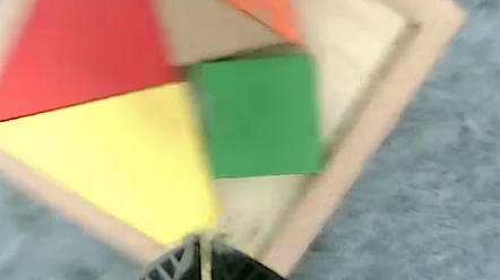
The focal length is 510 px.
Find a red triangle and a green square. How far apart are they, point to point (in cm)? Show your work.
Red triangle: pixel (77, 33), depth ≈ 14.0 cm
Green square: pixel (259, 112), depth ≈ 14.4 cm
Difference across the image ≈ 5.4 cm
Depth difference = 14.4 − 14.0 = 0.4 cm
Total distance = √(difference across the image² + depth difference²) = √(5.4² + 0.4²) = 5.4 cm
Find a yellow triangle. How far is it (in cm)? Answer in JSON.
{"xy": [122, 162], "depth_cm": 15.0}
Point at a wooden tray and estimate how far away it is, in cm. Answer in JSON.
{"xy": [421, 19], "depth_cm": 13.5}
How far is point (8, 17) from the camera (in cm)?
14.1
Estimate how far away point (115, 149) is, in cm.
14.9
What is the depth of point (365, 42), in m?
0.138
